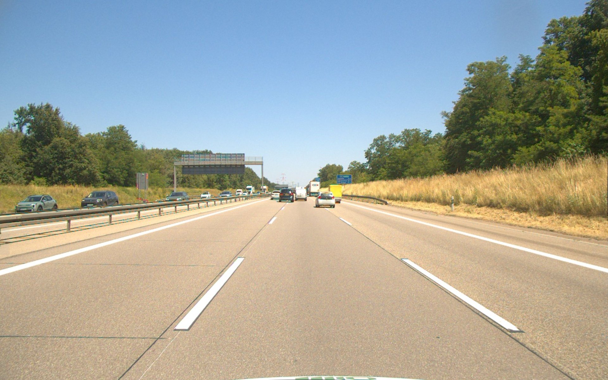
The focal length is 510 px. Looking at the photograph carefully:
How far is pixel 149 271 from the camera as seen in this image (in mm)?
9496

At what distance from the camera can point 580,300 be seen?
7229 millimetres

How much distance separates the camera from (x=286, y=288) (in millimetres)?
7892

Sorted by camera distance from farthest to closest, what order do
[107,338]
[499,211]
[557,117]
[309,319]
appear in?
1. [557,117]
2. [499,211]
3. [309,319]
4. [107,338]

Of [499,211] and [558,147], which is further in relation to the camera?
[558,147]

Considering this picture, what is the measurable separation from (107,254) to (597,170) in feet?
72.7

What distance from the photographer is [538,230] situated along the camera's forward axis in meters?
20.4

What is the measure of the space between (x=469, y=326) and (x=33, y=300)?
5.63 m

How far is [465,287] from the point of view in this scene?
8008 millimetres

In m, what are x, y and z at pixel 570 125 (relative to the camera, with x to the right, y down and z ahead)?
(22.74, -5.05, 44.41)

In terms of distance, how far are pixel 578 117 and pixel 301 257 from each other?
43143 mm

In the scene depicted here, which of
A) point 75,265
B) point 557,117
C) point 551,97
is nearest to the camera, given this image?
point 75,265

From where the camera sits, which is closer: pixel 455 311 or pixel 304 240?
pixel 455 311

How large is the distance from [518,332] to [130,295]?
5.08m

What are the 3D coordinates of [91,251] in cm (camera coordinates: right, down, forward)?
(-520, 148, 1222)

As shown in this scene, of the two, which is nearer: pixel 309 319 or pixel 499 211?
pixel 309 319

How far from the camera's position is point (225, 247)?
521 inches

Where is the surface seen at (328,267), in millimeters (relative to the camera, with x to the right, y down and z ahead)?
(394, 1512, 10077)

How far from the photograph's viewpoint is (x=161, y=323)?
576 centimetres

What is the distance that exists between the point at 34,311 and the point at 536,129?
5422 cm

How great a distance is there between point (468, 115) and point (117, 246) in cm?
5876

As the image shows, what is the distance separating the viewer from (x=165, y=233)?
56.7 ft

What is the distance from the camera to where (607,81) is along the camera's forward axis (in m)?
45.7
